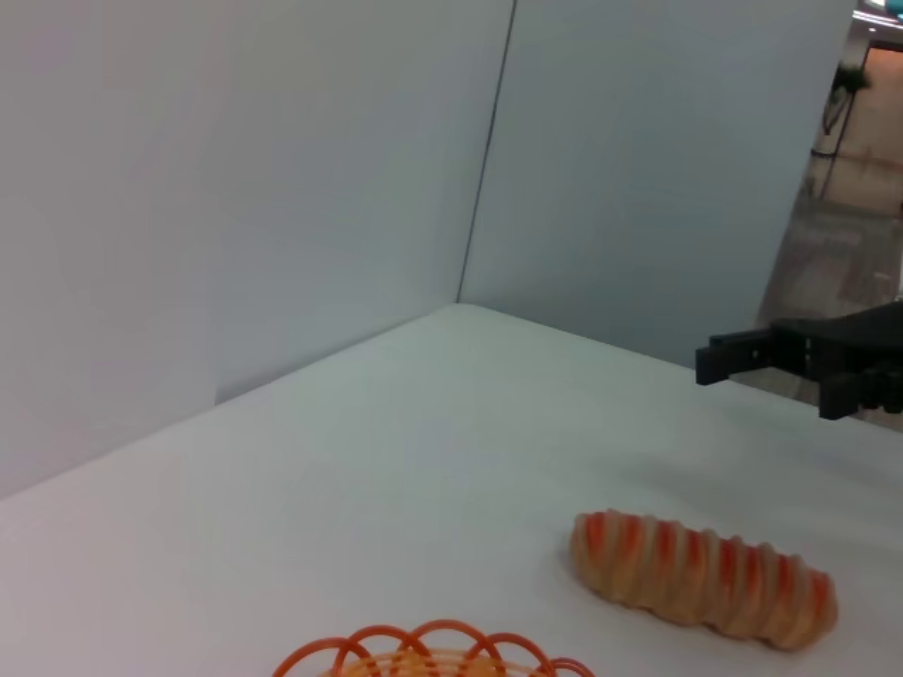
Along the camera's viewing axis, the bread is 437 mm out.
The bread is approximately 51 mm in width.
